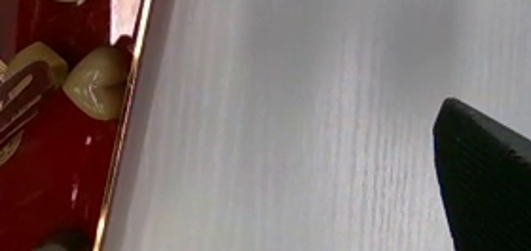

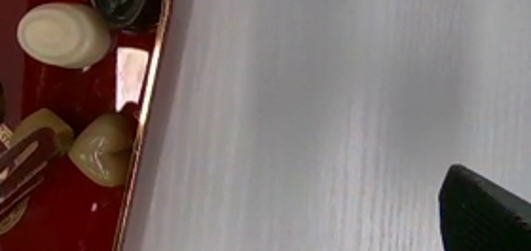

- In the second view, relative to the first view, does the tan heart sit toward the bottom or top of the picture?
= bottom
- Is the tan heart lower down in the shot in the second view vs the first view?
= yes
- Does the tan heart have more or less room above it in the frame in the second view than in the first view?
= more
